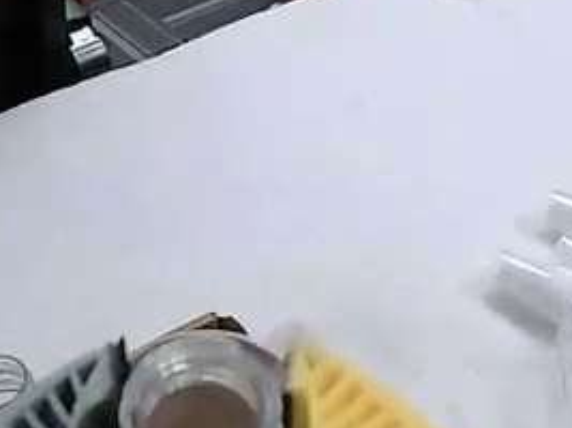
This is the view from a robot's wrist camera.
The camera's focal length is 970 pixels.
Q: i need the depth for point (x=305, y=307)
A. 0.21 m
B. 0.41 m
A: B
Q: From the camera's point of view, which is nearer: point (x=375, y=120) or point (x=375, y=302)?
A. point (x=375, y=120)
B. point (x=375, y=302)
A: B
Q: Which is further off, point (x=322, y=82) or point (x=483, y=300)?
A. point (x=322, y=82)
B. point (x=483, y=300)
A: A
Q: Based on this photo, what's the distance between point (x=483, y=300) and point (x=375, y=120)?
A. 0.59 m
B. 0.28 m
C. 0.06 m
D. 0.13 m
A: D
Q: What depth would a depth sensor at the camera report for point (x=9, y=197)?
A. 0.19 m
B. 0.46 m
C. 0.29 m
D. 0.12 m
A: B
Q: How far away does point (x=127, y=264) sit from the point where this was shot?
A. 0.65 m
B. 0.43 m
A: B
